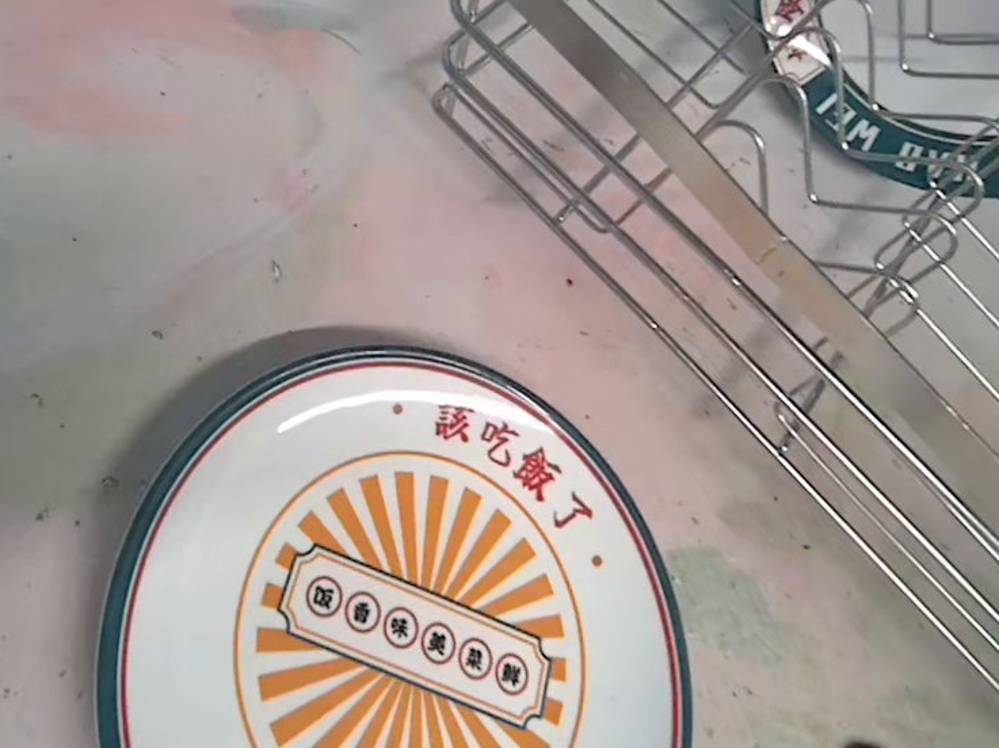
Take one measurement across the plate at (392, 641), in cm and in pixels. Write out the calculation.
Real size ≈ 18.0 cm
Edge pixels: (101, 669), (688, 678)
Size in the image = √((688 - 101)² + (678 - 669)²) = 587 px
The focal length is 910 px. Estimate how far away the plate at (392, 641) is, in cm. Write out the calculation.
Depth = focal length × real size / size in the image = 910 × 18.0 / 587 = 27.9 cm
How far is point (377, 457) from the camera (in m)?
0.307
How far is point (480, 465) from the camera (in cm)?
31.2
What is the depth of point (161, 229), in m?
0.322
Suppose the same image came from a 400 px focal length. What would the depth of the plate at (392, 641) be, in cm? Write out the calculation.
Depth = focal length × real size / size in the image = 400 × 18.0 / 587 = 12.3 cm
